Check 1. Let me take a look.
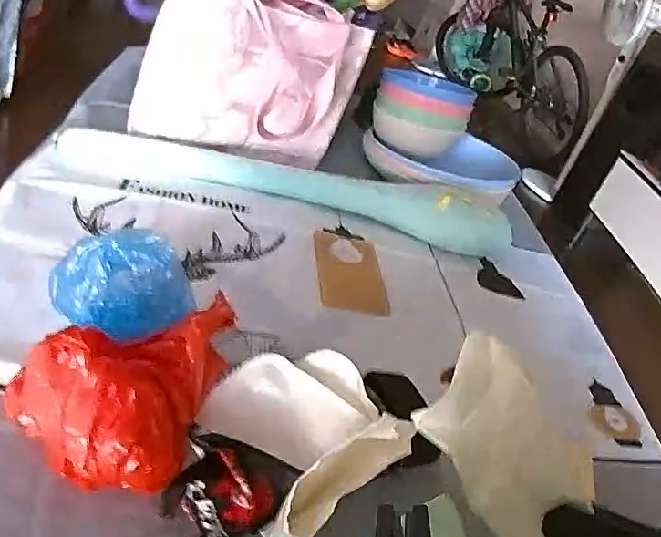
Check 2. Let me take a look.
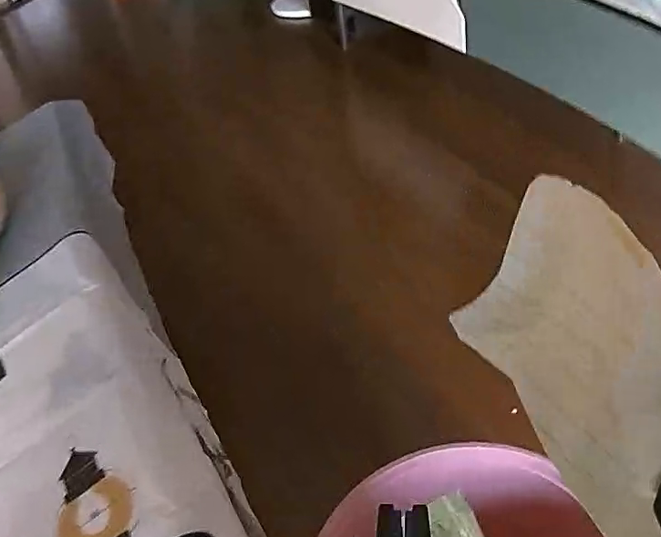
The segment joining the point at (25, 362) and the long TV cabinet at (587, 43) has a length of 89 centimeters.
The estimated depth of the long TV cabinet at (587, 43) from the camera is 81 centimeters.
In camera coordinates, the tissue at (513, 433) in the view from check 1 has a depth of 20 centimeters.
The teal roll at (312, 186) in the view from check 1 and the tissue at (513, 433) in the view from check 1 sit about 37 centimeters from each other.
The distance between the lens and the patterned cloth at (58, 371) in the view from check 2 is 36 centimeters.
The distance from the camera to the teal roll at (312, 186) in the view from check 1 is 53 centimeters.
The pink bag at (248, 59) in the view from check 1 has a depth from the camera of 46 centimeters.
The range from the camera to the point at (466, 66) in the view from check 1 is 338 centimeters.
